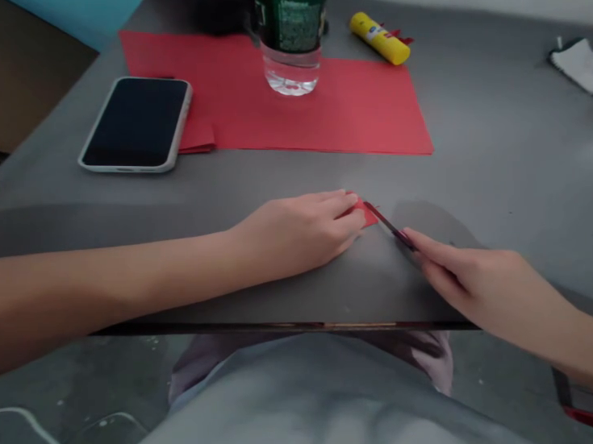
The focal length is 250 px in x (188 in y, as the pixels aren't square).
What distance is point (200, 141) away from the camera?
0.267 metres

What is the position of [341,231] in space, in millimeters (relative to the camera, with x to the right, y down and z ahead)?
(33, 9, 179)

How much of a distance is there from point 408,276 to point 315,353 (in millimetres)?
199

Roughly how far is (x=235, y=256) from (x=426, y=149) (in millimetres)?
262

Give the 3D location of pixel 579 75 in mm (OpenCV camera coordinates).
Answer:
(455, -313, 331)

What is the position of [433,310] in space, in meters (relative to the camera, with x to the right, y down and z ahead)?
(0.118, 0.101, 0.207)

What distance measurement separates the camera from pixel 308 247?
0.574 ft

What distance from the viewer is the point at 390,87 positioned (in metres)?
0.315

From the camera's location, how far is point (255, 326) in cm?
21.6

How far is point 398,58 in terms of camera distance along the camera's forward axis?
32.6 cm

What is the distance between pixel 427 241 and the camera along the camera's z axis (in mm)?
191

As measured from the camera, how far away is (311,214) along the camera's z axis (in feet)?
0.579

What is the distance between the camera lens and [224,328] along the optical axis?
218mm

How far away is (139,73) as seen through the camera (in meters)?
0.305

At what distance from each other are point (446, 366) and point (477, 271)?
0.406m
